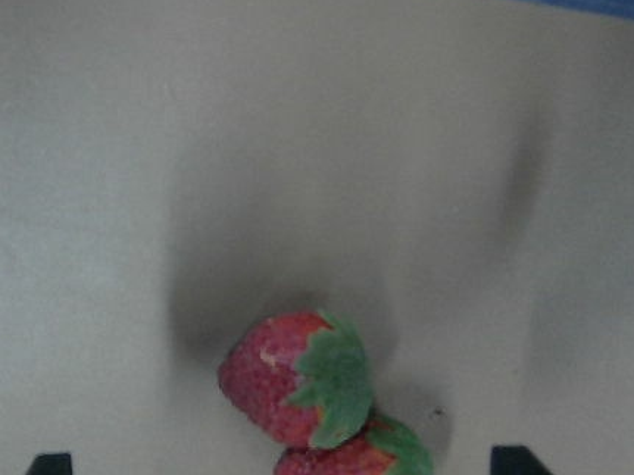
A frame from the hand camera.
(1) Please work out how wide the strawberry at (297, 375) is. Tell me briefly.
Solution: Maybe 3.3 centimetres.
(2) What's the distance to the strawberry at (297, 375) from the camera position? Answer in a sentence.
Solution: The strawberry at (297, 375) sits about 14.8 centimetres away.
